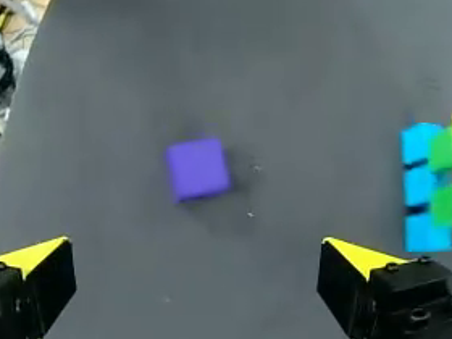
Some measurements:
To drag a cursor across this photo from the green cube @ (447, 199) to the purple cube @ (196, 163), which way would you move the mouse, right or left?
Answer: left
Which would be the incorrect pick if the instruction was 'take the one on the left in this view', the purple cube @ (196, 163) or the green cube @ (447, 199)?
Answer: the green cube
